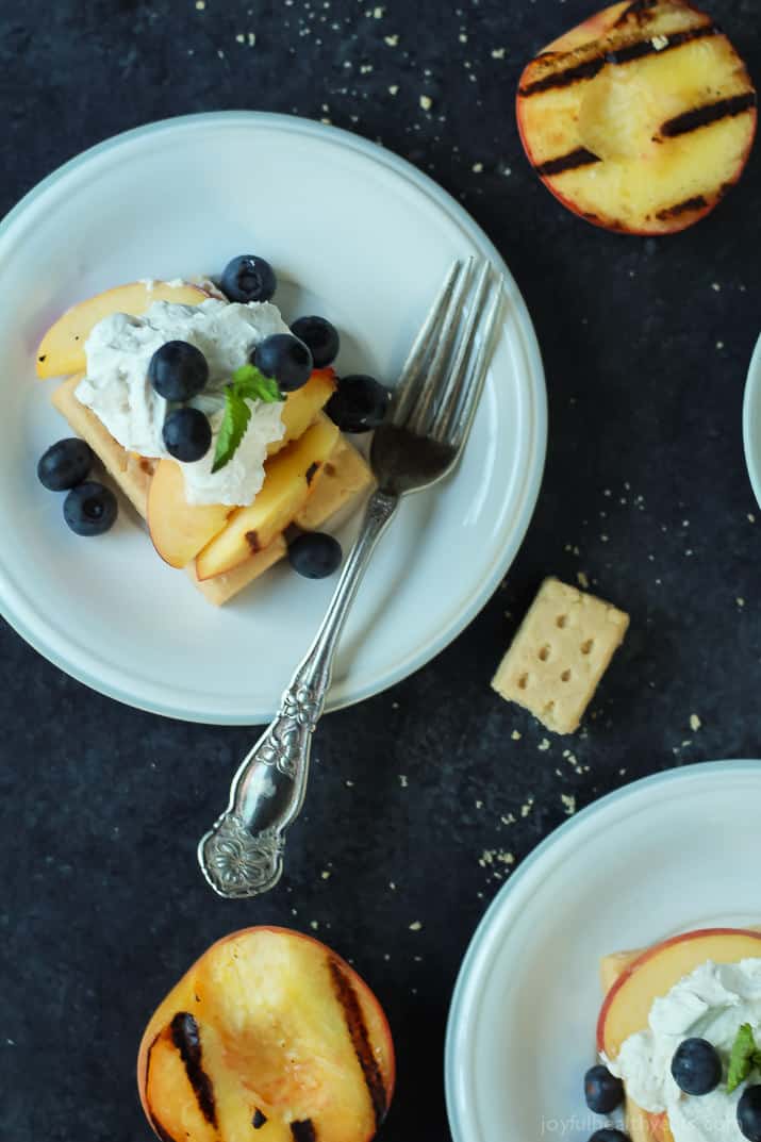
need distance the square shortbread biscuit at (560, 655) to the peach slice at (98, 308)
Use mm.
154
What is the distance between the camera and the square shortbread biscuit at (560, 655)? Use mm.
479
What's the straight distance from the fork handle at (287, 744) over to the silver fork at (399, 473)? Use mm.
78
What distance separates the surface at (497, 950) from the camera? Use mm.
467
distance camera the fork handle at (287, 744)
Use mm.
464
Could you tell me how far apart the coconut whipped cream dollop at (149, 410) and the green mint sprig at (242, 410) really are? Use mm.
25
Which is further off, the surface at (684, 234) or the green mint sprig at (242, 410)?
surface at (684, 234)
